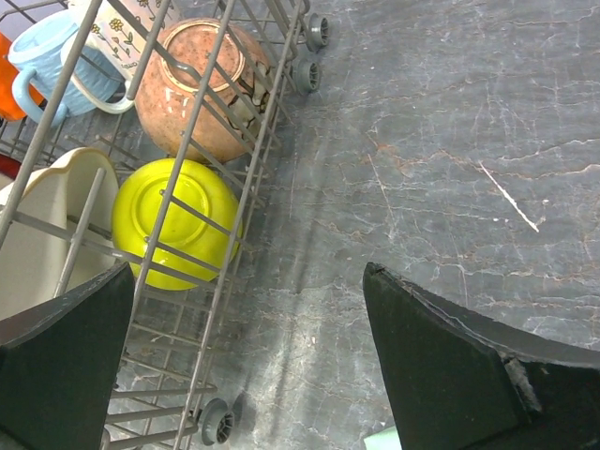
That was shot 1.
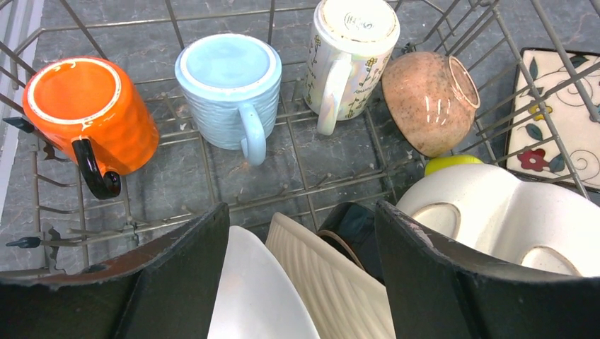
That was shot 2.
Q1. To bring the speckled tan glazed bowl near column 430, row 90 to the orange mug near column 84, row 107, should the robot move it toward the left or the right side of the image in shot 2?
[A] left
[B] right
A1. A

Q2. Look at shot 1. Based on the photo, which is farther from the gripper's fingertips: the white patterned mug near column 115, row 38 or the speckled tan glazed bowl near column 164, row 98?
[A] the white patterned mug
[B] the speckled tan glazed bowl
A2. A

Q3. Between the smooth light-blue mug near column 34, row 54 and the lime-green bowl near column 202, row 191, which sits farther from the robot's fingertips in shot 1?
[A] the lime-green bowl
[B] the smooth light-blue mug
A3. B

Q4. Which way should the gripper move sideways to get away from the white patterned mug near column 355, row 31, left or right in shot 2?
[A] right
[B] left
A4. B

